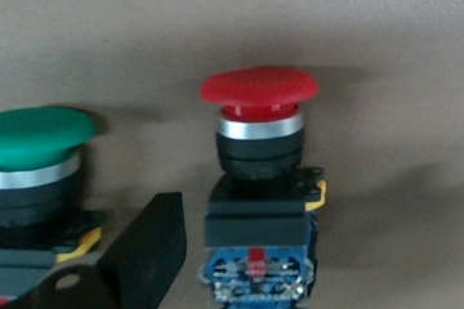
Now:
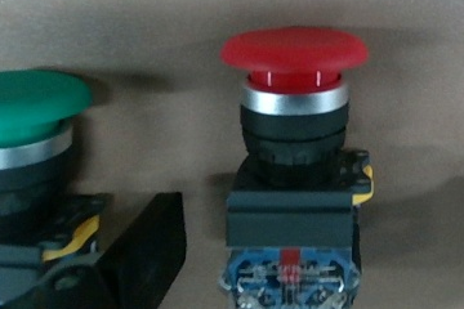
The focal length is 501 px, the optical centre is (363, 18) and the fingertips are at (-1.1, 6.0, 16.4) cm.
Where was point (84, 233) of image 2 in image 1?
[89, 241]
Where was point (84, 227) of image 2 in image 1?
[89, 236]
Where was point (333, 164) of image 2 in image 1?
[291, 178]
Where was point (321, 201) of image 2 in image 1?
[281, 208]
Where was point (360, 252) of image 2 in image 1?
[316, 252]
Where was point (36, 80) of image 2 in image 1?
[50, 115]
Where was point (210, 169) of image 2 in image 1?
[194, 185]
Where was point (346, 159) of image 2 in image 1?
[304, 174]
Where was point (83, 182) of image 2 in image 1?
[87, 199]
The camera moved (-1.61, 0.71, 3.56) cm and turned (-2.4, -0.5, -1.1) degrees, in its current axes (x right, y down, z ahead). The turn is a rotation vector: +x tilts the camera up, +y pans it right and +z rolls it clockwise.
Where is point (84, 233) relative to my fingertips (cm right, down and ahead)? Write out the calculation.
In image 1: (89, 241)
Lens distortion: small
Without the rotation = (89, 241) rotated by (2.4, 0.5, 1.1) degrees = (95, 210)
Shift in y = 210 - 233 = -23 px
Pixels from centre = 210 - 18 = 192 px
Depth = (focal length * move down - pixels from centre * move ahead) / shift = (501 * 0.71 - 192 * 3.56) / (-23) = (355.71 - 683.52) / (-23) = -327.81 / (-23) = 14.3 cm
Right of the camera ≈ -8.1 cm
Down from the camera ≈ 6.2 cm
Offset = (right, down, depth) - fingertips = (-8.1, 6.2, 14.3) - (-1.1, 6.0, 16.4) = (-7.0, 0.2, -2.1) cm
Would the fingertips close on that exact spot? no
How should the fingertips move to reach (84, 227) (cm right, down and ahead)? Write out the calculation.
In image 1: (89, 236)
Lens distortion: small, but there's too little parallax to triangulate reliably
Depth ≈ 14.5 cm
Right of the camera = (x - centre x) * depth / focal length = (84 - 363) * 14.5 / 501 = -8.1 cm
Down from the camera = (y - centre y) * depth / focal length = (227 - 18) * 14.5 / 501 = 6.0 cm
Offset = (right, down, depth) - fingertips = (-8.1, 6.0, 14.5) - (-1.1, 6.0, 16.4) = (-7.0, 0.0, -1.9) cm
Would the fingertips close on that exact spot? no
